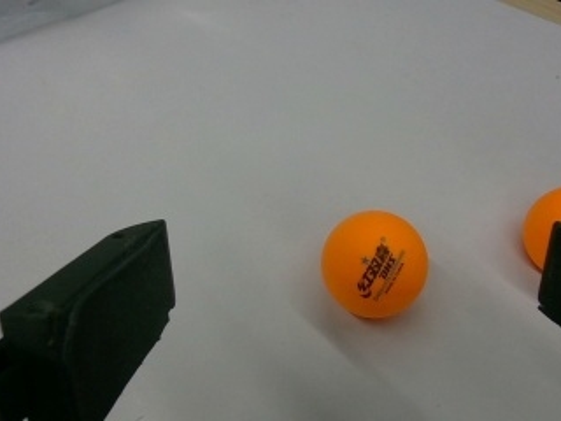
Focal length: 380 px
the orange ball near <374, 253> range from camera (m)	0.126
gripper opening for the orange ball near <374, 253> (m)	0.037
